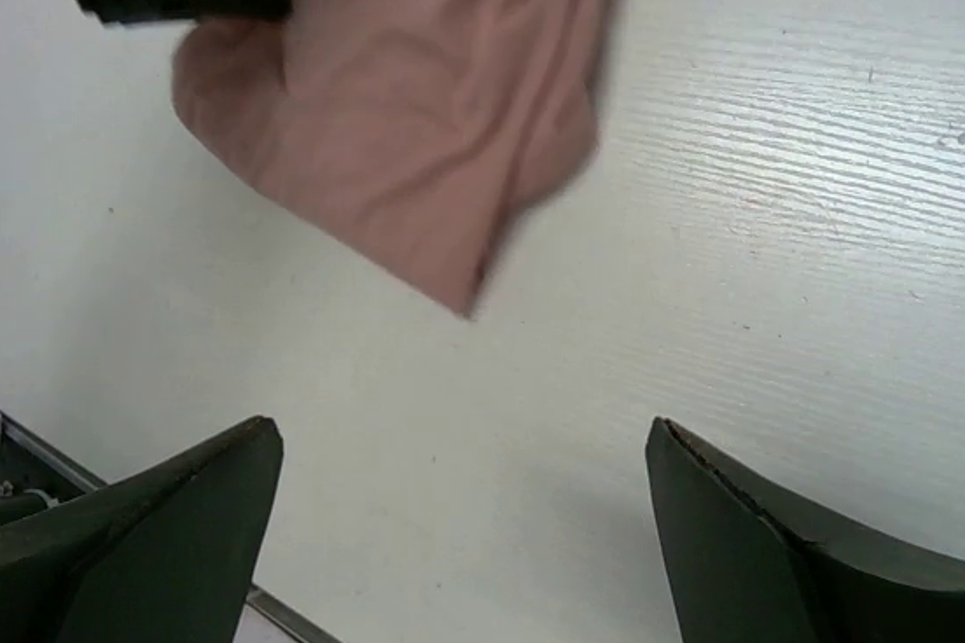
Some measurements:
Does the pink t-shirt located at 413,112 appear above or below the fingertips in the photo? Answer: above
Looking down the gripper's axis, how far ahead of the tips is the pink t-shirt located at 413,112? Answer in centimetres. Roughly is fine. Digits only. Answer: 23
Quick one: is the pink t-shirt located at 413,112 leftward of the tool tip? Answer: yes
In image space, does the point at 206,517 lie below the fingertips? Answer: yes
